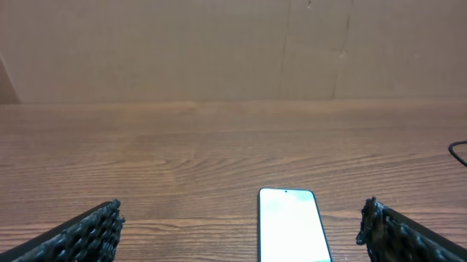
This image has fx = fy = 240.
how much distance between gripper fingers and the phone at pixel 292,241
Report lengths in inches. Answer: Something like 7.9 in.
